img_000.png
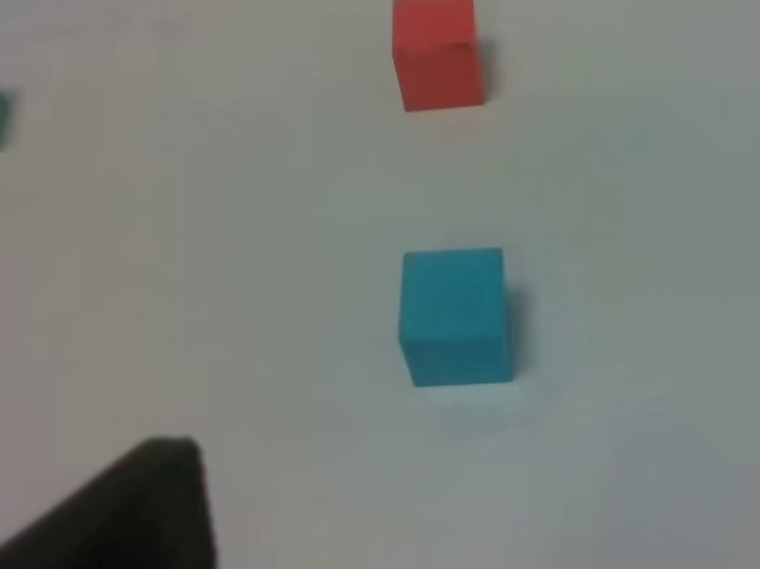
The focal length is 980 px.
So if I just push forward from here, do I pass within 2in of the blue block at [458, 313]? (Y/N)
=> N
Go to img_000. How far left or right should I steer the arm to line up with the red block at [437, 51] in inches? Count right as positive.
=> -1.6
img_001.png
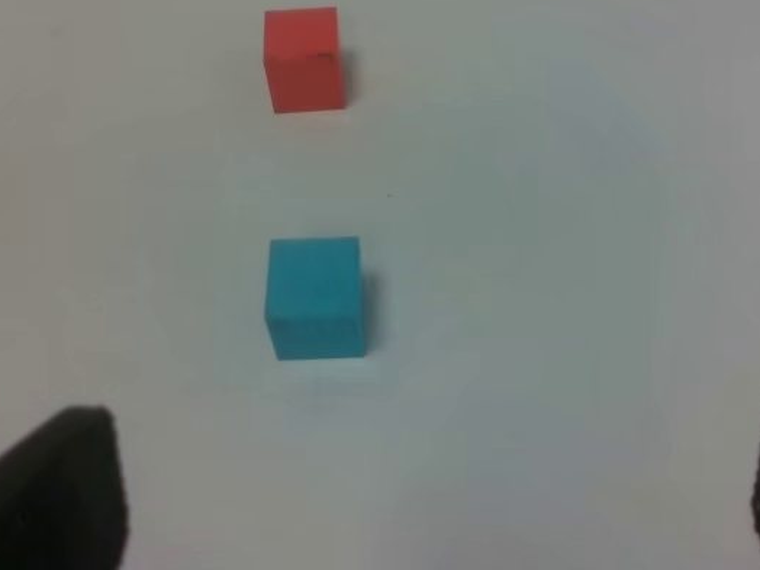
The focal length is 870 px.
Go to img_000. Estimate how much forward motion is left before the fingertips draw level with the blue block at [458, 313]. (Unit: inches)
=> 9.0
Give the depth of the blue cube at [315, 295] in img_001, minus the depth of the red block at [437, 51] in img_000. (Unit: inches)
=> -3.4
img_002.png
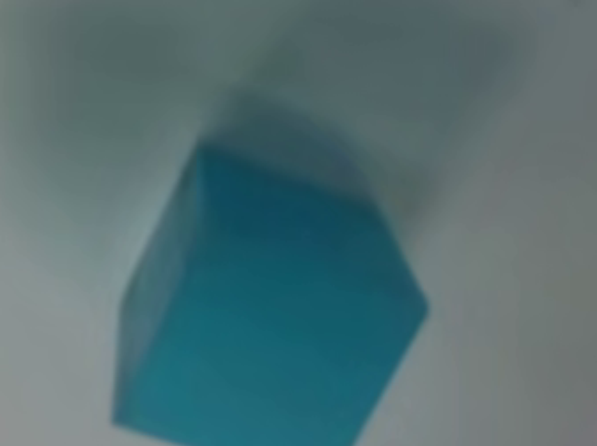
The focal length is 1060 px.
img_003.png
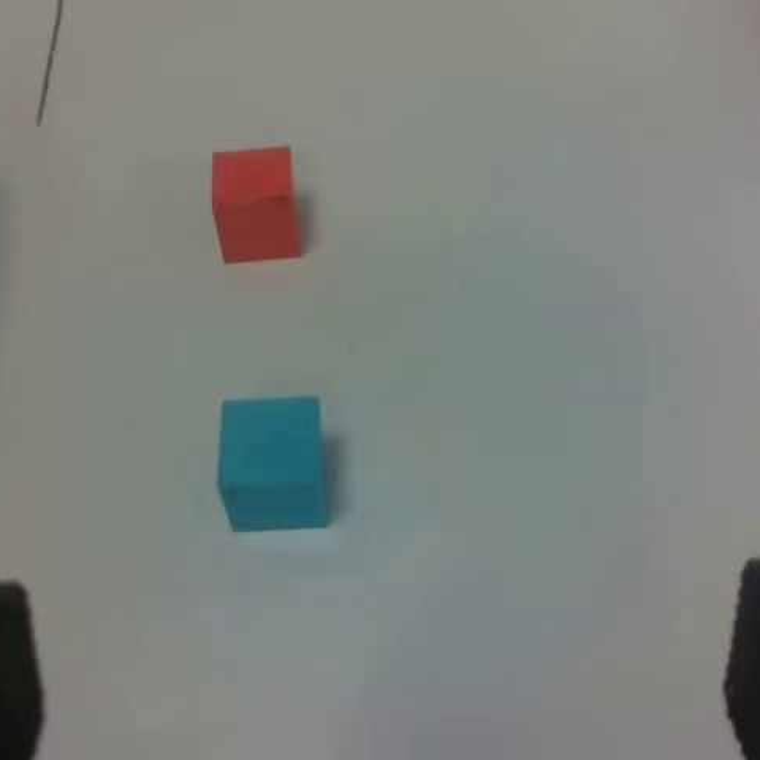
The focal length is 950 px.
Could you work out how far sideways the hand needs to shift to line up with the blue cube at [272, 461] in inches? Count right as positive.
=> -1.1
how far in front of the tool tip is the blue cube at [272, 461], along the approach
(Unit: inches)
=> 9.0
